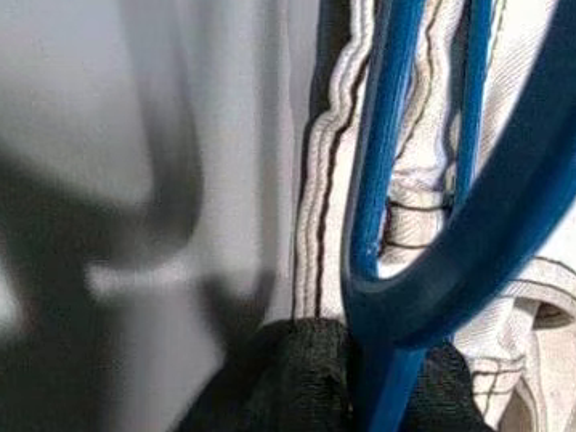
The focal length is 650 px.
How far does pixel (381,77) lie from the point of view of this shot?
a: 182 millimetres b: 121 millimetres c: 54 millimetres d: 81 millimetres
d
quick q: pixel (477,95) under 68 millimetres from the cam?
a: Yes b: No
b
What's farther from the viewpoint: pixel (148,240) or pixel (490,44)?
a: pixel (490,44) b: pixel (148,240)
a
What's the range from the camera to pixel (77,371)?
a: 76 millimetres b: 41 millimetres
a
